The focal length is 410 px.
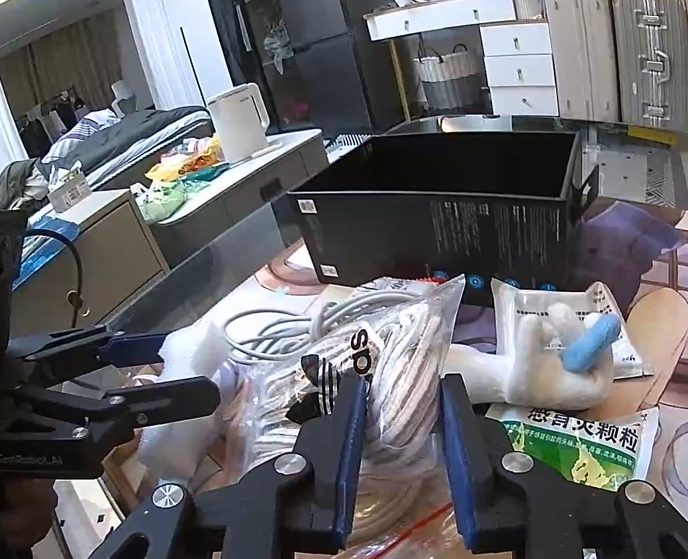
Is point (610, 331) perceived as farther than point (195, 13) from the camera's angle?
No

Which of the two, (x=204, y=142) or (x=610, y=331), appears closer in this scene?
(x=610, y=331)

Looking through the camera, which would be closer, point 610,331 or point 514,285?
point 610,331

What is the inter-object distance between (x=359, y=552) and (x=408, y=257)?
0.166 metres

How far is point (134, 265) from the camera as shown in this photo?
0.759m

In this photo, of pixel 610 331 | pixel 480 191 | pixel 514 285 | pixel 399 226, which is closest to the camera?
pixel 610 331

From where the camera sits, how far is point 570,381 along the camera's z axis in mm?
139

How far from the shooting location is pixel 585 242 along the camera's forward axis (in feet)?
0.838

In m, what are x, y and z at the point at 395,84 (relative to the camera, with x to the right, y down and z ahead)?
(0.287, -1.205, 2.289)

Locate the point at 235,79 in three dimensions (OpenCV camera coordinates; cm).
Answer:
(-91.3, -158.7, 289.3)

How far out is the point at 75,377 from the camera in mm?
210

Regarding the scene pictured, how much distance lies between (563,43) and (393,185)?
5.572 feet

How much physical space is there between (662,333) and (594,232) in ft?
0.375

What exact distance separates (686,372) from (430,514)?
145mm

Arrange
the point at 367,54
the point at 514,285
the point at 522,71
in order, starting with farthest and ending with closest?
the point at 367,54
the point at 522,71
the point at 514,285

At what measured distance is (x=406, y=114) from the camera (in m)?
2.355

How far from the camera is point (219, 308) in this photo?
12.51 inches

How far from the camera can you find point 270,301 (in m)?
0.304

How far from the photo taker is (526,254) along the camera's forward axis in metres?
0.195

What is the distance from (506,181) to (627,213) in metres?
0.108

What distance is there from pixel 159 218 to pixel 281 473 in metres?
0.982

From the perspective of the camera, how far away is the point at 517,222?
0.618 ft

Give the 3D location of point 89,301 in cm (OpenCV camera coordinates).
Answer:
(-50.2, 3.8, 68.1)
